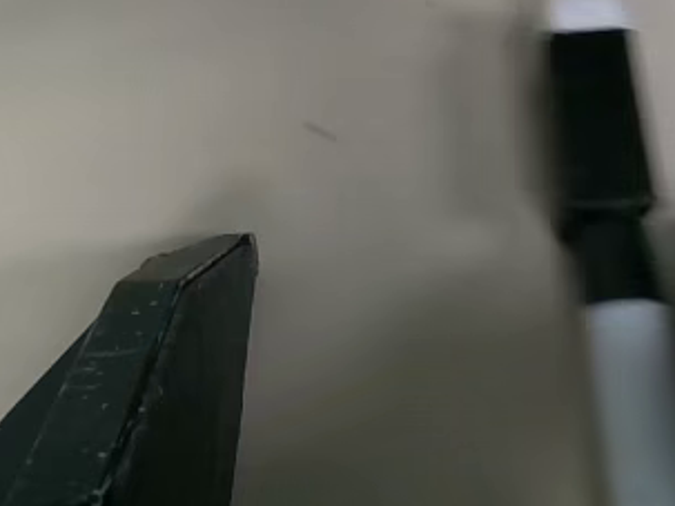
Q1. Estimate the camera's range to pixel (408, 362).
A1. 0.106m

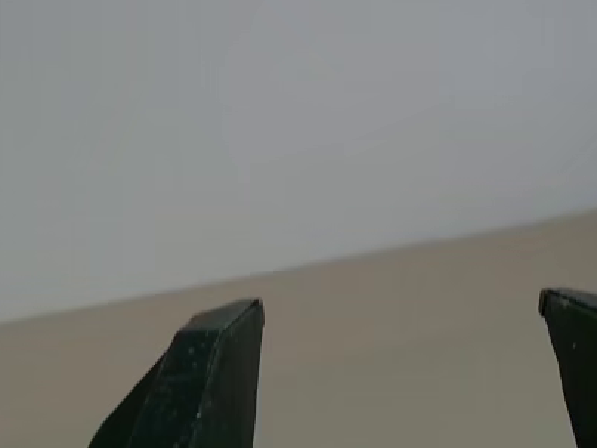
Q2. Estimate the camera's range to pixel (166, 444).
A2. 0.062m

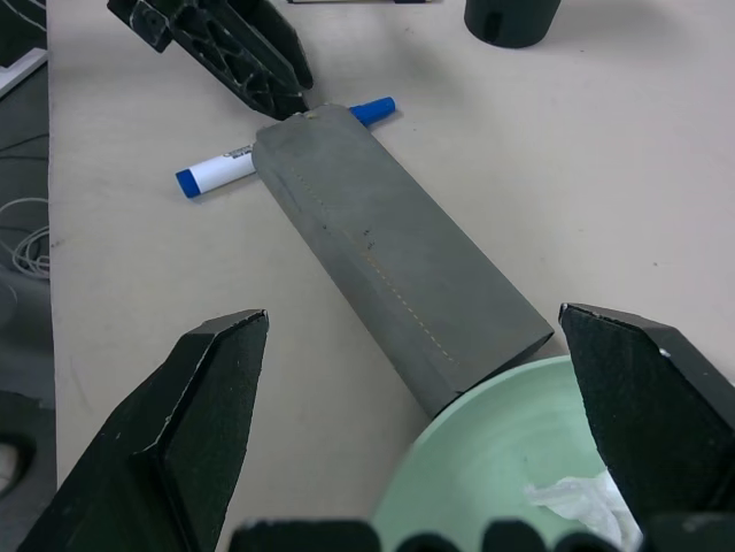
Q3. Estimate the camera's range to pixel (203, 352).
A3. 0.067m

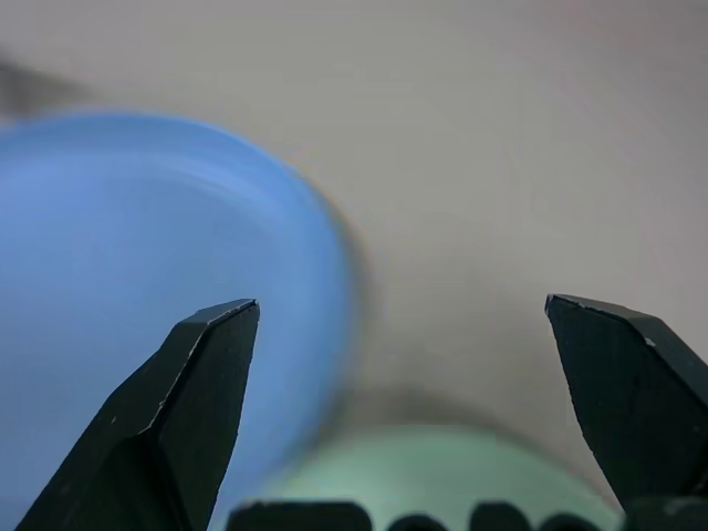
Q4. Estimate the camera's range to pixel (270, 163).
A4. 0.221m

